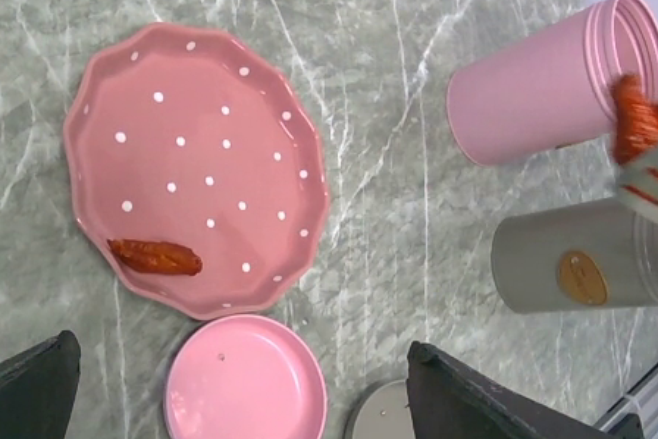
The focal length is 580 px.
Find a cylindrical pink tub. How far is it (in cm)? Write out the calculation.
Position in the image: (532, 97)
Edges: (533, 33), (585, 140)
Apparent span = sqrt((585 - 533)^2 + (140 - 33)^2) = 119 px
True span: about 10.5 cm
Depth = focal length * true span / apparent span = 580 * 10.5 / 119 = 51.2 cm
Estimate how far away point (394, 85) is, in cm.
52.3
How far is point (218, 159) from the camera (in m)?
0.40
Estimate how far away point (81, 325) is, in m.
0.35
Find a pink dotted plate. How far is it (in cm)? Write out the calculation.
Position in the image: (193, 141)
Edges: (174, 25), (218, 316)
Apparent span = sqrt((218 - 174)^2 + (316 - 25)^2) = 294 px
True span: about 19.3 cm
Depth = focal length * true span / apparent span = 580 * 19.3 / 294 = 38.1 cm
